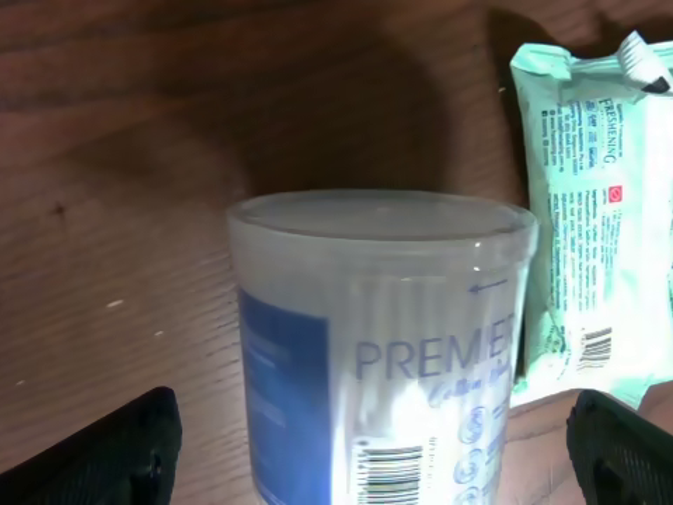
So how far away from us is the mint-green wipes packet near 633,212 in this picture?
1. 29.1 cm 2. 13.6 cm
2.
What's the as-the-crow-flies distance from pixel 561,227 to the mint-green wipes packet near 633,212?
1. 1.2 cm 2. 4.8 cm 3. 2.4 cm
3.
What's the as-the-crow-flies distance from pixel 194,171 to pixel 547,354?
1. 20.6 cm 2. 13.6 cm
2.
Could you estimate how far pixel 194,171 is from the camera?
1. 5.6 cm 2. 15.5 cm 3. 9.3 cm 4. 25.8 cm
2.
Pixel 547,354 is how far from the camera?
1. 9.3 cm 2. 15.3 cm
2.
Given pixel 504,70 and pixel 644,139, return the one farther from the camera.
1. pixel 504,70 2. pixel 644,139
1.
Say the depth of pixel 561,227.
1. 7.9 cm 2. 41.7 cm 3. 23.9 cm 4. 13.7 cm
4.
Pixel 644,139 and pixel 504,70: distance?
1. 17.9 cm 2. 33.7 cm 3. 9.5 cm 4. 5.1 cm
4.
